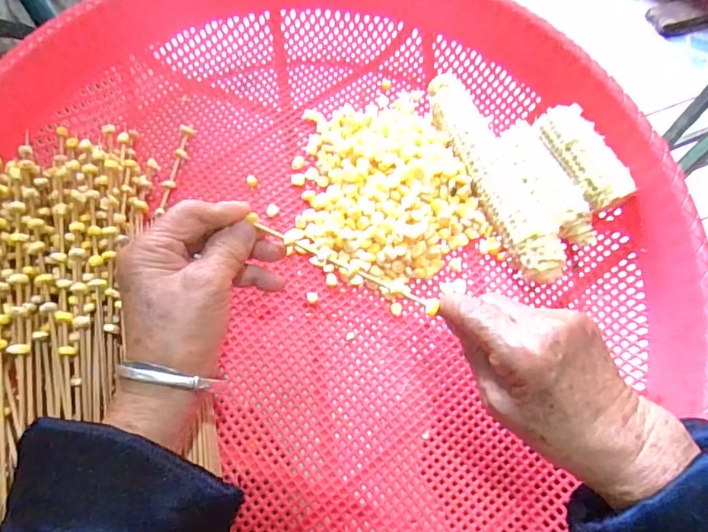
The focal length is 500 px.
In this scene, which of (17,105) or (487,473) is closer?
(487,473)

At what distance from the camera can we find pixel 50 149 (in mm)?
388

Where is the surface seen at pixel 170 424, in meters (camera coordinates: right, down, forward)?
(-0.089, 0.077, 0.241)

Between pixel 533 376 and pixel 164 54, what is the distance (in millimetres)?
384

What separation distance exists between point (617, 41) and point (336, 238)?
111.8 cm

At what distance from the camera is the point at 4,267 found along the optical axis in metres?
0.312

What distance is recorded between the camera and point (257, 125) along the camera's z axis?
41.1cm

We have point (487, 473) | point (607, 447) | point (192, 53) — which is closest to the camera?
point (607, 447)

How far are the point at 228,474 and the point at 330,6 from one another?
0.380 m

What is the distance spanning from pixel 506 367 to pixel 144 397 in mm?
177

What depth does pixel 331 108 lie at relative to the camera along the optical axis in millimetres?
418

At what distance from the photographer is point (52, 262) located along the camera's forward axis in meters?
0.320

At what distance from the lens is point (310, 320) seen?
356 mm

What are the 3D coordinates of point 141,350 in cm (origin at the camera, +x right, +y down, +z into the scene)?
(-10.3, 4.1, 24.0)

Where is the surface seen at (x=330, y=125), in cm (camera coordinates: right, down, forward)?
(-2.0, -11.5, 40.7)

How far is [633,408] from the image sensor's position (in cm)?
25.4

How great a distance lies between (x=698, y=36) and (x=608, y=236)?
41.95 inches

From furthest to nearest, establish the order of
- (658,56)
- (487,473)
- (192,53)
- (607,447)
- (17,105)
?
(658,56) > (192,53) > (17,105) > (487,473) > (607,447)

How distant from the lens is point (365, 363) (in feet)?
1.139

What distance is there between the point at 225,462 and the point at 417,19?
0.379 m

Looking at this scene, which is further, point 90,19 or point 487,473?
point 90,19

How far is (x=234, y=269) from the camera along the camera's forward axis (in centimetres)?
27.6

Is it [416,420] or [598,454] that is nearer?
[598,454]
